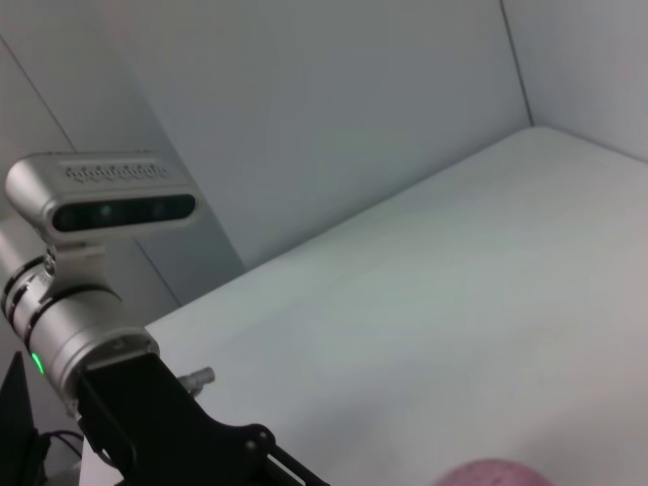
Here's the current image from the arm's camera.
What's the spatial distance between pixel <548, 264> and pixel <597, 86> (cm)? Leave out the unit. 20.1
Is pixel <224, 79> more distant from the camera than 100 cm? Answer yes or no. No.
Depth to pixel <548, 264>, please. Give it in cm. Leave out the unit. 51.0
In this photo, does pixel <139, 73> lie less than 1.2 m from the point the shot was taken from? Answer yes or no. Yes.
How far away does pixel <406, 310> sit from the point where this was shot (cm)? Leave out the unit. 53.8
